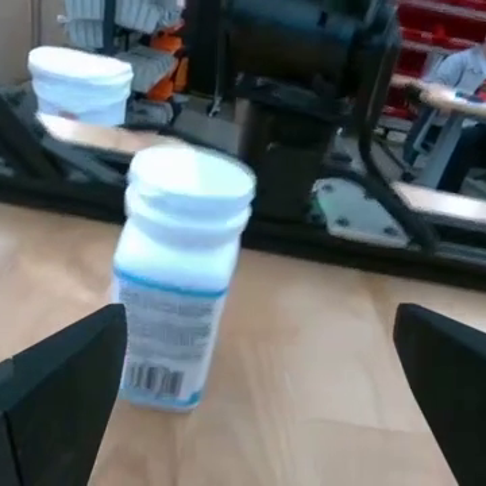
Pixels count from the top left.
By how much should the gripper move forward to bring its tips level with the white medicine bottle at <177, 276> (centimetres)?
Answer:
Around 1.9 cm.
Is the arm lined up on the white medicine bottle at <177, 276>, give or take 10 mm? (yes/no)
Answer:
No.
